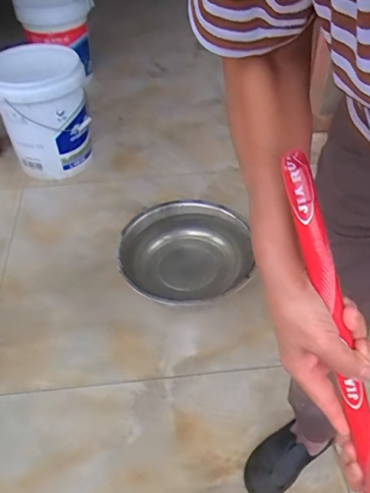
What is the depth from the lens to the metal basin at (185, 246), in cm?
119.3
